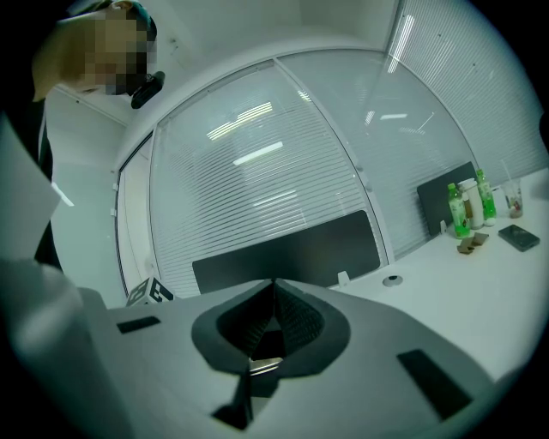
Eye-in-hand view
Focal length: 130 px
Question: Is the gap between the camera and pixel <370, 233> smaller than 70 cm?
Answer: Yes.

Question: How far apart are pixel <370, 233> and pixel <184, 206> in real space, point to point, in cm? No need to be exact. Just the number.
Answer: 90

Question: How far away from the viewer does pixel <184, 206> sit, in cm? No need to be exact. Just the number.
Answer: 65

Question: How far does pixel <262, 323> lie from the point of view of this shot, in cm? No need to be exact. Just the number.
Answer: 8

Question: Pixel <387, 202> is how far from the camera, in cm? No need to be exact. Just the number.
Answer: 43

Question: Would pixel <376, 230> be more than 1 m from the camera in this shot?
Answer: No.

